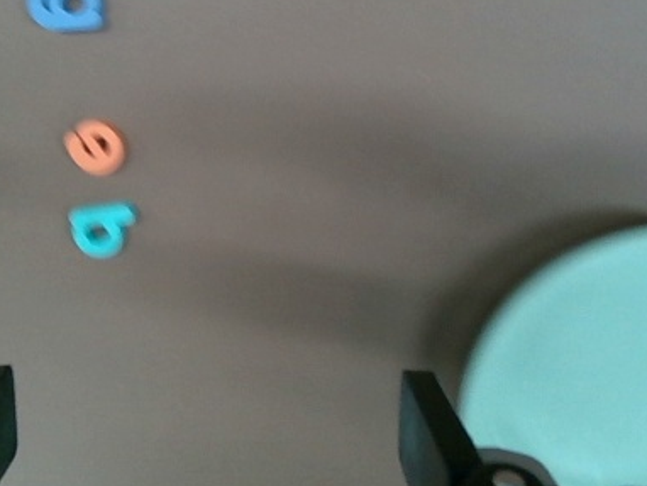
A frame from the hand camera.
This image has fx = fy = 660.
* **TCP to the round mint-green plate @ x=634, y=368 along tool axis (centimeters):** 17
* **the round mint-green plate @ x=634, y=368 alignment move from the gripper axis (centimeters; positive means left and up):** -21, -8
